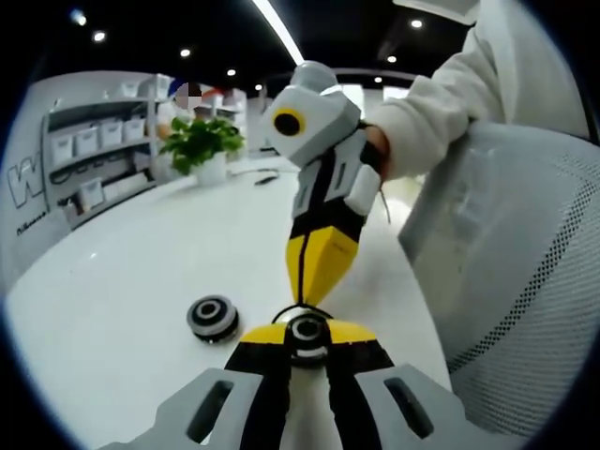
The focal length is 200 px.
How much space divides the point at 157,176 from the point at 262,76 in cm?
375.8

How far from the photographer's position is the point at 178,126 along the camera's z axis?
0.61m

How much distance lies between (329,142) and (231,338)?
0.588 feet

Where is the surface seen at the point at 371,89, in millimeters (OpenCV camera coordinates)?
(1785, -3719, 4120)

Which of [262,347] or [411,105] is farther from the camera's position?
[411,105]

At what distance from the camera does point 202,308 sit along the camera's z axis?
0.14 meters

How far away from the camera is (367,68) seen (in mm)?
3226

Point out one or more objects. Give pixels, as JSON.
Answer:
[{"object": "grey mesh chair", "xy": [525, 281]}, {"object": "thin black rubber ring", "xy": [302, 308]}]

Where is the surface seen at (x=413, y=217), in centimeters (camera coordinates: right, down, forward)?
(15.9, -1.8, 26.0)

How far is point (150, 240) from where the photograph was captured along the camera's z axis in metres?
0.30

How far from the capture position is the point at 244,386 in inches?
1.88

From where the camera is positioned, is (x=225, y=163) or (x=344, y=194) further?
(x=225, y=163)

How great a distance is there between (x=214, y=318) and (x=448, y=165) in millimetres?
316

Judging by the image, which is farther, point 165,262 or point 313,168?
point 165,262

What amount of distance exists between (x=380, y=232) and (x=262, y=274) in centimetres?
17.9

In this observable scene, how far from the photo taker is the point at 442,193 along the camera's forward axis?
21.8 cm

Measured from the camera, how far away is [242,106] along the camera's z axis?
400.1cm

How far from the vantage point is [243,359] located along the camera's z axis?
65mm
